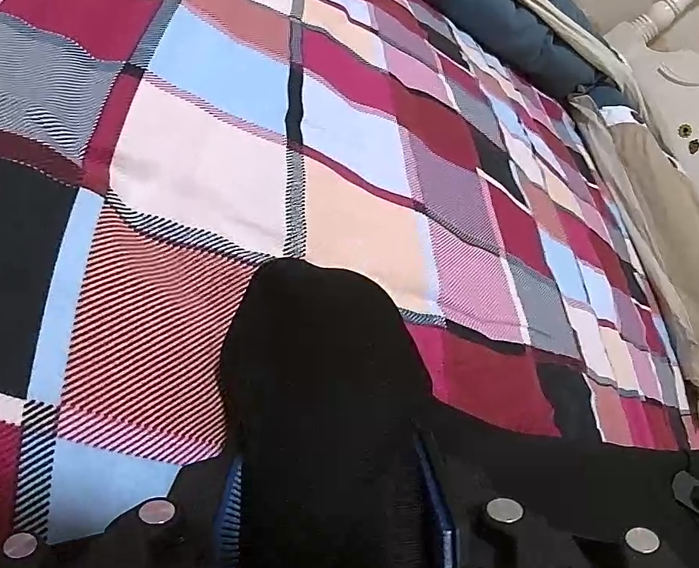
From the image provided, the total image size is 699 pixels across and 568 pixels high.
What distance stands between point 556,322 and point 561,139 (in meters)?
0.408

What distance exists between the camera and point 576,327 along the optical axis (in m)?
0.287

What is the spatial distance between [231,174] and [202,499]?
0.345ft

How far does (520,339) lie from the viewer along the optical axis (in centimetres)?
22.4

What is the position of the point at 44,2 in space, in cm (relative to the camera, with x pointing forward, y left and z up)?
(12.8, 11.4, 10.9)

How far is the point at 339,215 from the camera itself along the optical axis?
0.177 metres

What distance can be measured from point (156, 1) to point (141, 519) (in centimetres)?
20.3

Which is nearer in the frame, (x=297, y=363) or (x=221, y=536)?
(x=221, y=536)

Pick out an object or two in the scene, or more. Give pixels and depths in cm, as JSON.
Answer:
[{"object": "plaid bedspread", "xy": [187, 158], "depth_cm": 13.9}]

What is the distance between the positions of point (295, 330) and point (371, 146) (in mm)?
133

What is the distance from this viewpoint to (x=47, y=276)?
0.303 feet

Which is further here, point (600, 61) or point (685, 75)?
point (685, 75)

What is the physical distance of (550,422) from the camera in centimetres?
20.5

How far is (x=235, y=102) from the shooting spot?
170 millimetres

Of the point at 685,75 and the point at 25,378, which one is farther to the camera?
the point at 685,75

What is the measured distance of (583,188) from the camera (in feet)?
1.675

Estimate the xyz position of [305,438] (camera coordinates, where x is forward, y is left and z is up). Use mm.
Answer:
(98, 9, -33)

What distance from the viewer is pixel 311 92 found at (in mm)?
210
